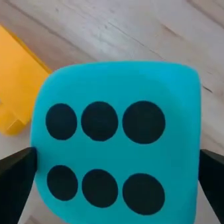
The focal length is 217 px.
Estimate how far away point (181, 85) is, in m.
0.086
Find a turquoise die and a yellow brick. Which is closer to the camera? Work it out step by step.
Turquoise die: pixel (113, 148), depth ~ 9.5 cm
Yellow brick: pixel (14, 73), depth ~ 14.6 cm
Comparison: 9.5 < 14.6
Closer to the camera: turquoise die
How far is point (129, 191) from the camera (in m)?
0.095
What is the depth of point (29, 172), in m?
0.098
